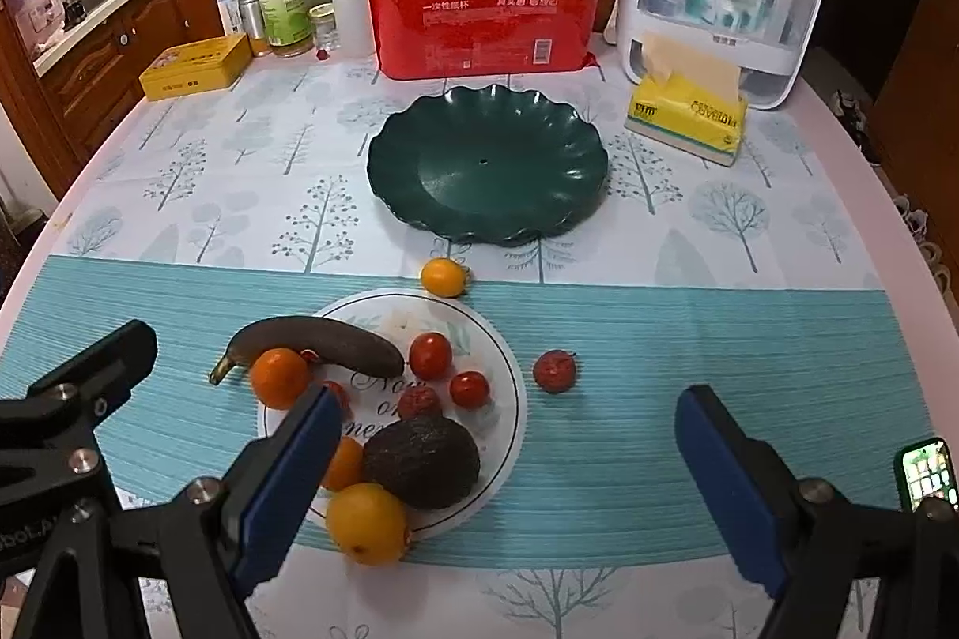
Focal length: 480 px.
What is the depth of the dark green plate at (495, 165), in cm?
48.0
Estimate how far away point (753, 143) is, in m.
0.548
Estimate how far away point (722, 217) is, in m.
0.463
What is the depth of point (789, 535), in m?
0.065
